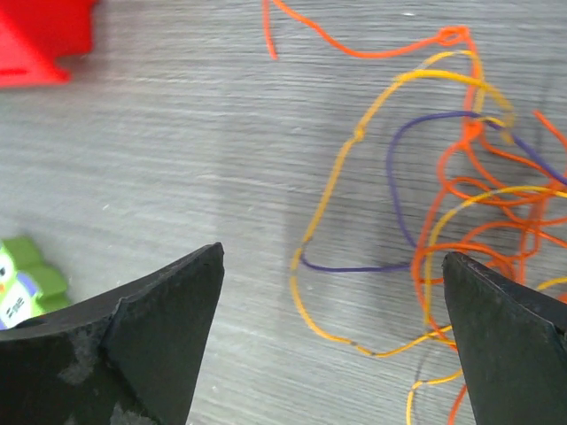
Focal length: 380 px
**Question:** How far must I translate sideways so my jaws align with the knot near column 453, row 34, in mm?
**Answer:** right by 54

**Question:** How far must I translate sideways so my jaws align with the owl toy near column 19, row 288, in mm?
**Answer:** left by 205

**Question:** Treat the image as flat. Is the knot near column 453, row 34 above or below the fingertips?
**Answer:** above

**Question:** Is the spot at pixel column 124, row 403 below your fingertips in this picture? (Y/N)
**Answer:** Y

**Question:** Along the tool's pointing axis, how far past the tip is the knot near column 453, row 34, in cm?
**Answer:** 8.8

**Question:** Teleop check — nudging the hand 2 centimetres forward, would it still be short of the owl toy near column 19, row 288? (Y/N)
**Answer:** Y

